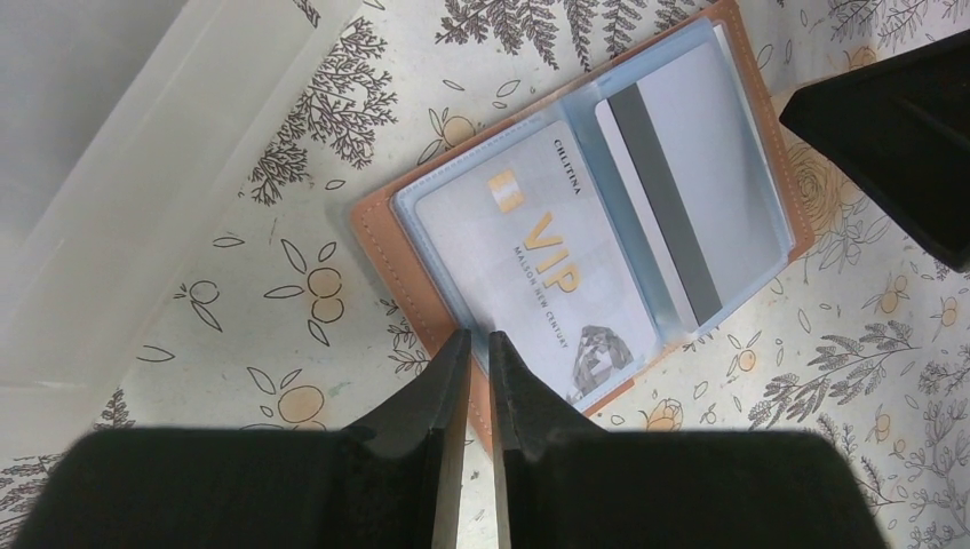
my fingertips and the wallet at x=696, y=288: how far apart in millimeters?

81

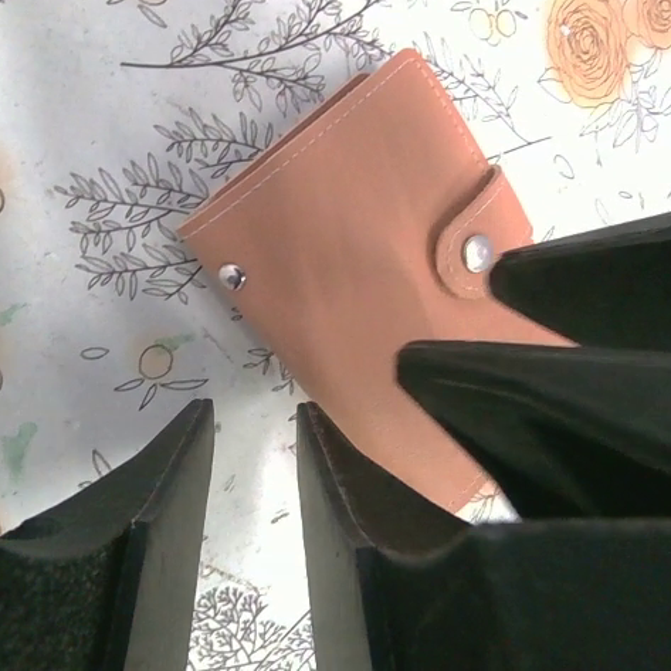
my fingertips and the card holder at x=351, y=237: how far apart in millimeters?

49

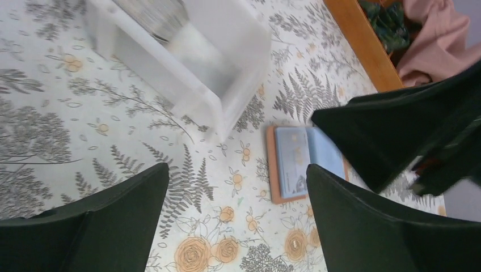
my fingertips and the greyish VIP credit card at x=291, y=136: how far apart in millimeters?

202

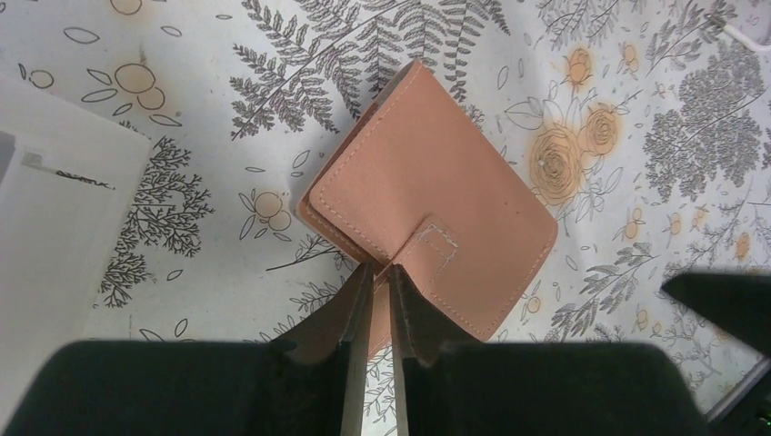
my fingertips and the grey credit card: how far apart in millimeters?

109

